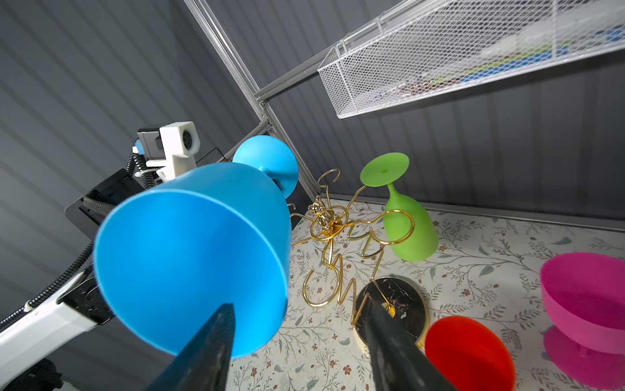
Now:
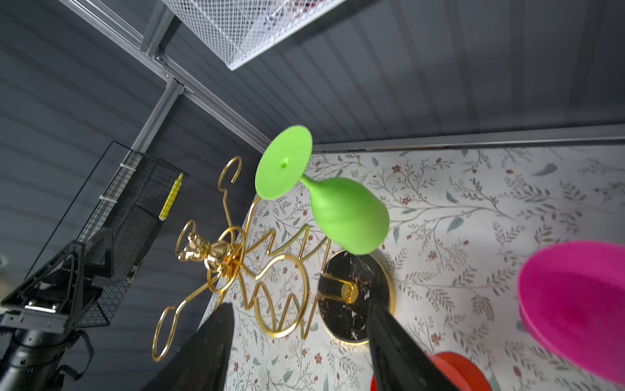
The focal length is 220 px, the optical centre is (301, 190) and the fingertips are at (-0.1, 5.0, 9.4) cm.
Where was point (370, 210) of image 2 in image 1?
[426, 231]
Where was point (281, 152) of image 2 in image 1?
[384, 163]
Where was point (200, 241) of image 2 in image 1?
[321, 203]
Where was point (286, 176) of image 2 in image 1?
[384, 178]
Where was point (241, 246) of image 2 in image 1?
[342, 217]
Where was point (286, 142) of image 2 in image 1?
[388, 158]
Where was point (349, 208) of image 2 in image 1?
[415, 217]
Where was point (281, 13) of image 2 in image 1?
[388, 94]
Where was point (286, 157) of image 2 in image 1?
[387, 166]
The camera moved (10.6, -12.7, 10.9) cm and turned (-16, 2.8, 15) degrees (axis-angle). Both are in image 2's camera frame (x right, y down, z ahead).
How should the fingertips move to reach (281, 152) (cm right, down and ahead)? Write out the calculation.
Same point in image 1: (384, 163)
Lens distortion: small
Corrected for the turn = (384, 163) rotated by (16, -2.8, -15) degrees = (360, 77)
Parallax in x = 360 - 281 = 79 px
Pixels from centre = 360 - 301 = 59 px
Depth = (focal length * move right - pixels from centre * move ahead) / parallax = (220 * 10.6 - 59 * 10.9) / 79 = (2332 - 643.1) / 79 = 1688.9 / 79 = 21.4 cm
Right of the camera ≈ -1.9 cm
Down from the camera ≈ -3.5 cm
Offset = (right, down, depth) - fingertips = (-1.9, -3.5, 21.4) - (-0.1, 5.0, 9.4) = (-1.8, -8.5, 12.0) cm
Between the fingers? no
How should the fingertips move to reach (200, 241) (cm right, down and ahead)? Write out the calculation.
Same point in image 1: (321, 203)
Lens distortion: small
Corrected for the turn = (321, 203) rotated by (16, -2.8, -15) degrees = (305, 137)
Parallax in x = 305 - 200 = 105 px
Pixels from centre = 305 - 301 = 4 px
Depth = (focal length * move right - pixels from centre * move ahead) / parallax = (220 * 10.6 - 4 * 10.9) / 105 = (2332 - 43.6) / 105 = 2288.4 / 105 = 21.8 cm
Right of the camera ≈ -10.0 cm
Down from the camera ≈ 4.7 cm
Offset = (right, down, depth) - fingertips = (-10.0, 4.7, 21.8) - (-0.1, 5.0, 9.4) = (-9.9, -0.3, 12.4) cm
Between the fingers? no
